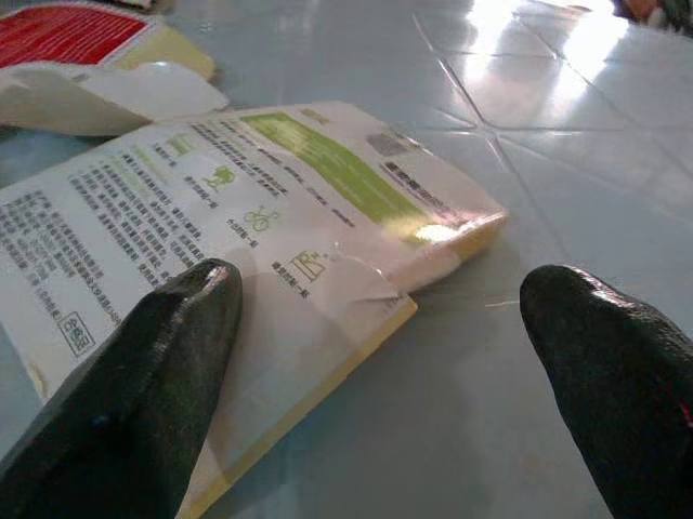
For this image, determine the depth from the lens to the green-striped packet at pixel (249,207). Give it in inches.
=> 4.8 in
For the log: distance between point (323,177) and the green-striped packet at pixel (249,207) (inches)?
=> 1.1 in
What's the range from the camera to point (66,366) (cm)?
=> 9.3 cm
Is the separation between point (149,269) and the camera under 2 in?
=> nope
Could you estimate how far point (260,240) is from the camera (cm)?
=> 11.5 cm
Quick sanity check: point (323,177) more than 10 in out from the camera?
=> nope
